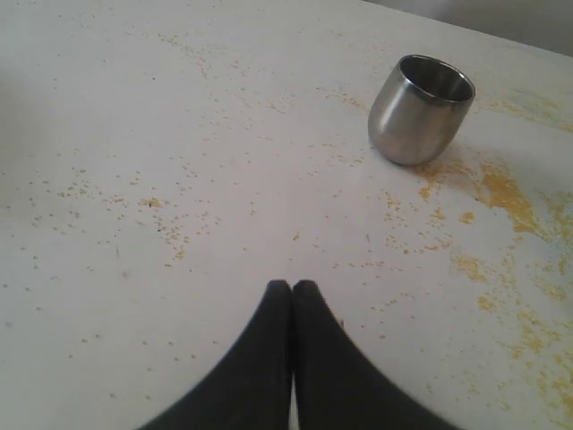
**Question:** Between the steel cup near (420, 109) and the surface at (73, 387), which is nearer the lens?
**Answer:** The surface at (73, 387).

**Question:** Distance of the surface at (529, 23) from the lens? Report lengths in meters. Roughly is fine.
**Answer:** 0.69 metres.

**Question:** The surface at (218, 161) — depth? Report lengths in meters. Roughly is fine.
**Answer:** 0.33 metres.

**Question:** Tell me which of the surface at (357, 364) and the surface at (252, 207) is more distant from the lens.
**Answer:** The surface at (252, 207).

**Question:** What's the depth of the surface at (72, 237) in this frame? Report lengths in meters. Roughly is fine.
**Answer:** 0.25 metres.

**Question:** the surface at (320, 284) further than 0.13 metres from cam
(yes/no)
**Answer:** Yes.

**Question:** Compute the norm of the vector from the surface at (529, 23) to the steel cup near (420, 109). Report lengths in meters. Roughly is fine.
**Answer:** 0.49 metres.

